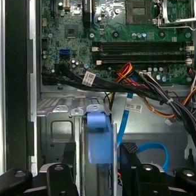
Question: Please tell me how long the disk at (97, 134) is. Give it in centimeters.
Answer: 4.7 cm.

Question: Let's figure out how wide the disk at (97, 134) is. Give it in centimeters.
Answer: 2.3 cm.

